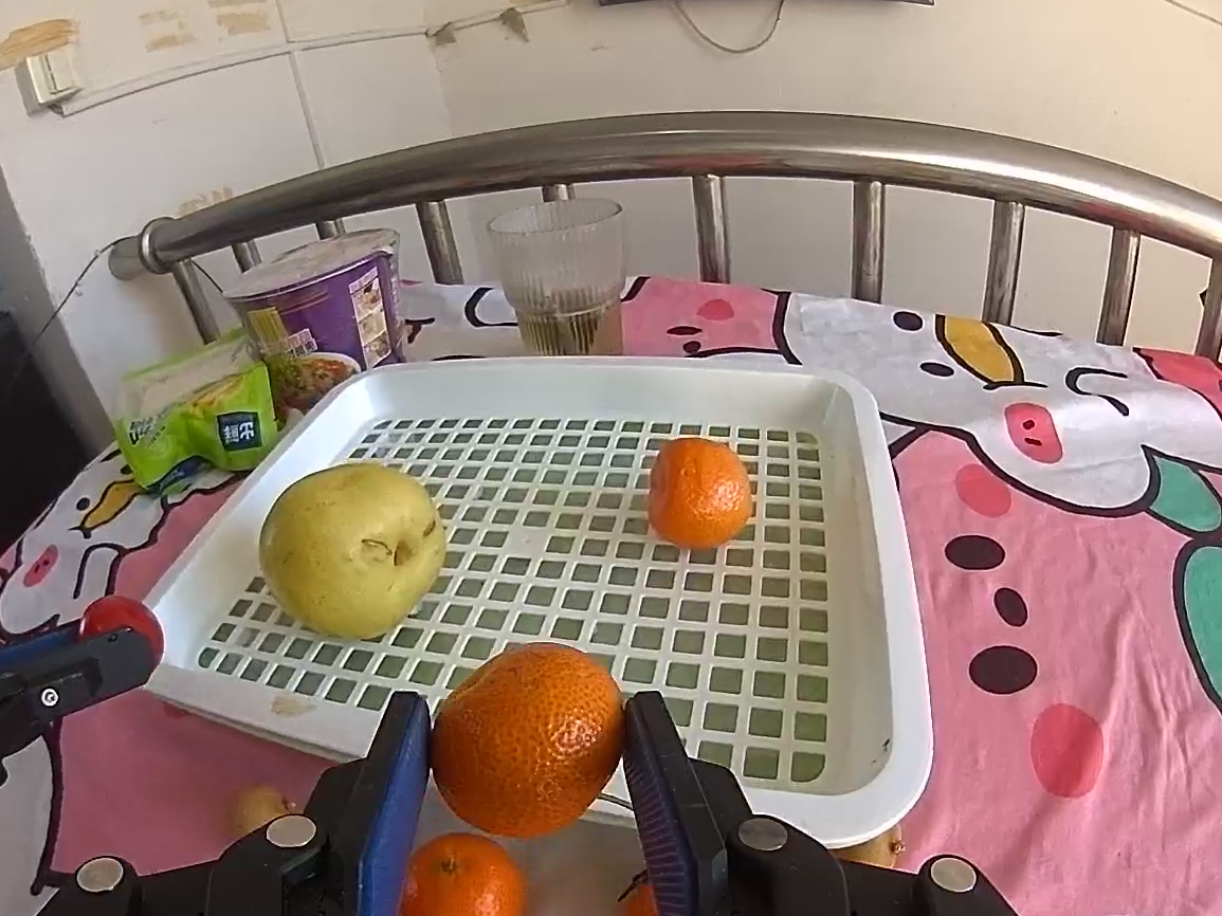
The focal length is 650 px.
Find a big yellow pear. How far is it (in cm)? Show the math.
Position in the image: (356, 539)
Edge pixels: (287, 611), (417, 481)
Size in the image = sqrt((417 - 287)^2 + (611 - 481)^2) = 184 px
Real size: about 6.9 cm
Depth = focal length * real size / size in the image = 650 * 6.9 / 184 = 24.4 cm
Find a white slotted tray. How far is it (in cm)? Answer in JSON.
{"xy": [779, 645], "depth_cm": 22.2}
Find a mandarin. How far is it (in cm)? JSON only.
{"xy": [526, 740], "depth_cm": 10.8}
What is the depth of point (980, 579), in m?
0.234
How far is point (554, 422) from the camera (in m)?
0.364
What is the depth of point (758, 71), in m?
1.114
